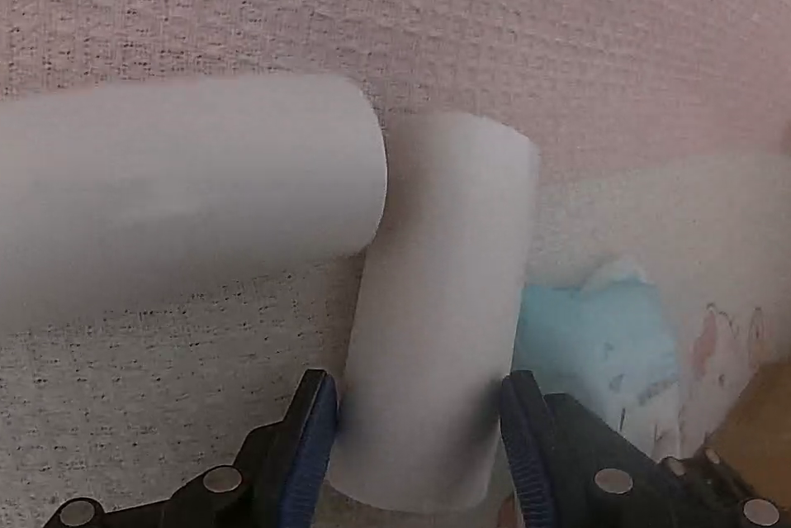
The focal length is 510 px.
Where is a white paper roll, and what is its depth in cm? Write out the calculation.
Pixel: (443, 268)
Endpoints: (359, 299), (515, 327)
Size in pixels = sqrt((515 - 359)**2 + (327 - 299)**2) = 158 px
True size ~ 3.8 cm
Distance = focal length * true size / size in pixels = 510 * 3.8 / 158 = 12.3 cm
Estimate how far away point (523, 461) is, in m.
0.095
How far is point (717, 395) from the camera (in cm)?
30.0
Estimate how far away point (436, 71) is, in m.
0.141
